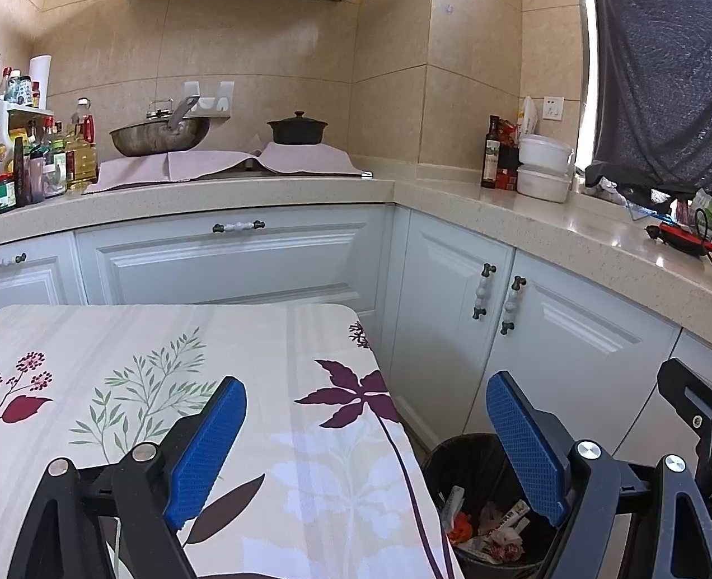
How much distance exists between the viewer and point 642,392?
1.221 ft

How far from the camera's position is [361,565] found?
0.187m

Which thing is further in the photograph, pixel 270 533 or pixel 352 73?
pixel 352 73

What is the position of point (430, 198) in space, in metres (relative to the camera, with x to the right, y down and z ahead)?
(0.169, -0.207, 0.750)

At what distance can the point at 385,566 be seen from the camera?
186 mm

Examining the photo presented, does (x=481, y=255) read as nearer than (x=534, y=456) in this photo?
No

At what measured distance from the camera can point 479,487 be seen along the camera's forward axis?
0.526 m

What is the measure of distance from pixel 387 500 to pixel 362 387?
153 mm

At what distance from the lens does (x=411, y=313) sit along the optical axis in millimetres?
920

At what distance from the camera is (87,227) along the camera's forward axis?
566 mm

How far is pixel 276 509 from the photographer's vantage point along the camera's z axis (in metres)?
0.228

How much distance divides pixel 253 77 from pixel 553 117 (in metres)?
1.093

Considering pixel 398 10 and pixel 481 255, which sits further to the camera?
pixel 398 10

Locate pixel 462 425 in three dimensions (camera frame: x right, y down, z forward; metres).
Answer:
(0.262, 0.338, 0.779)

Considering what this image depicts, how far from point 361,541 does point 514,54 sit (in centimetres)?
142.1

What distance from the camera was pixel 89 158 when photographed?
0.737 m

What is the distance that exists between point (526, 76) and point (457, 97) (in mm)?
367
